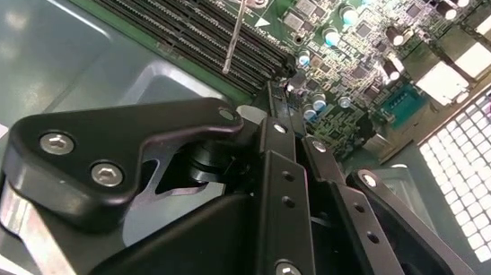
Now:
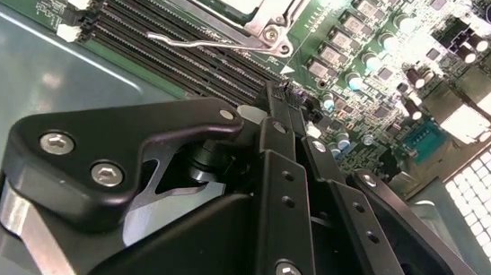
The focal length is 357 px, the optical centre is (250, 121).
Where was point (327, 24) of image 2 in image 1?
out of view
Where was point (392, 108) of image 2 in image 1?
[370, 69]
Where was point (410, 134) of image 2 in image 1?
[388, 98]
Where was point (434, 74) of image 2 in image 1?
[414, 33]
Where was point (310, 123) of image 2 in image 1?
[284, 79]
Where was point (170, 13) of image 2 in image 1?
out of view
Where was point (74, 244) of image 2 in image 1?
on the gripper
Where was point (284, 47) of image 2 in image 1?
out of view
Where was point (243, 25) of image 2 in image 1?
out of view
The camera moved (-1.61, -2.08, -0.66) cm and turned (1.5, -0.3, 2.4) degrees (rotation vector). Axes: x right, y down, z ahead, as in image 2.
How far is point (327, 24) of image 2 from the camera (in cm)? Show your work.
In image 1: out of view, so can't triangulate
Estimated depth ≈ 19.6 cm
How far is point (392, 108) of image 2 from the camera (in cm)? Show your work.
In image 1: (370, 69)
Lens distortion: small
Corrected for the turn = (370, 69) rotated by (-1.5, 0.3, -2.4) degrees = (370, 73)
Disparity in y = 73 − 108 = -35 px
Pixels from centre = 73 − 121 = -48 px
Depth = (focal length × move down − pixels from centre × move ahead) ÷ disparity = (357 × (-2.08) − (-48) × (-0.66)) ÷ (-35) = (-742.56 − 31.68) ÷ (-35) = -774.24 ÷ (-35) = 22.1 cm
